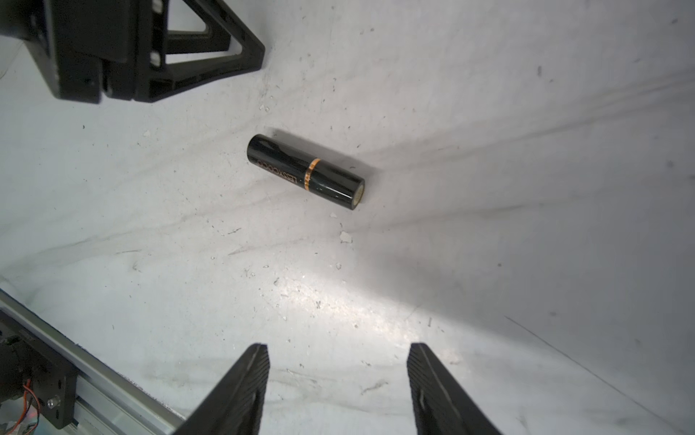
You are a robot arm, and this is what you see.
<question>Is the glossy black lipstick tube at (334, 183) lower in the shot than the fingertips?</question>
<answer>No.</answer>
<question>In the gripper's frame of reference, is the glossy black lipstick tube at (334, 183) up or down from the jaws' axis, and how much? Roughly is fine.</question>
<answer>Move 4 cm up.</answer>
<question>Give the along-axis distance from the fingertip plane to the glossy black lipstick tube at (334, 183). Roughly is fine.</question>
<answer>7 cm in the pointing direction.</answer>
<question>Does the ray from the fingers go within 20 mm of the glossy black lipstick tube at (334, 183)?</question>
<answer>no</answer>
